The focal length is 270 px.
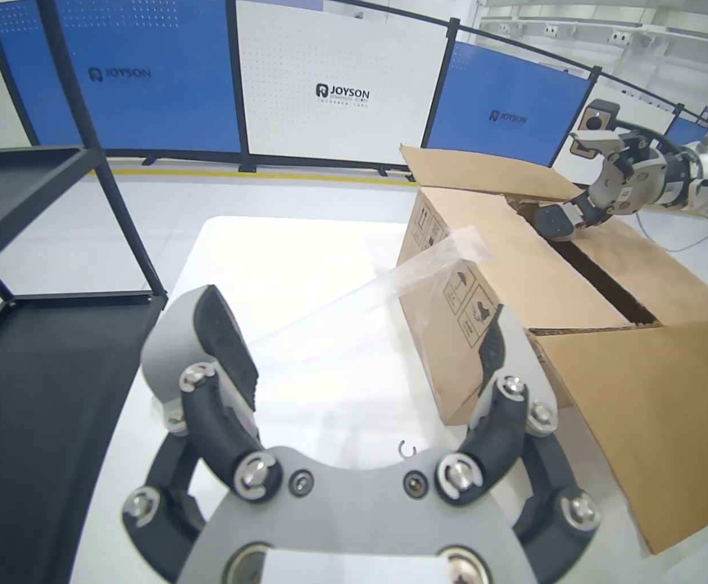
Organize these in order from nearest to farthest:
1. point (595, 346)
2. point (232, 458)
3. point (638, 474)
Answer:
point (232, 458)
point (638, 474)
point (595, 346)

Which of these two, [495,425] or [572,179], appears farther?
[572,179]

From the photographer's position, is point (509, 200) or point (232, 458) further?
point (509, 200)

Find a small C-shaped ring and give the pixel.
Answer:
[407, 447]

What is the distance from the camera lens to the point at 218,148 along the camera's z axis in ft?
7.031

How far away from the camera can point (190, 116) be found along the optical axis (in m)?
1.948

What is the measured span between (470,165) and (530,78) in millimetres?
2861

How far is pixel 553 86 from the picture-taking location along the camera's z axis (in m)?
2.307

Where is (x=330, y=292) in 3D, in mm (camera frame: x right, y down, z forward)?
(-35, 1, 415)

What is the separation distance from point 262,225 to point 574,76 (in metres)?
3.368

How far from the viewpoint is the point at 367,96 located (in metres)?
2.111

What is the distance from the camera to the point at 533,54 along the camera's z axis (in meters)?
2.190

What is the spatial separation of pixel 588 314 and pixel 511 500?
7.47 inches

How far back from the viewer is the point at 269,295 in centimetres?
39.4

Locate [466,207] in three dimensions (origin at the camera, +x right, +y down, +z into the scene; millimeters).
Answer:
(128, -96, 307)

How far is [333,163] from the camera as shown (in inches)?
96.00

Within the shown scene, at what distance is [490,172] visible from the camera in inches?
15.53

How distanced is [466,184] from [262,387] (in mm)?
357

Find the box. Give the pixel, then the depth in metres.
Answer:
(528, 289), 0.212 metres
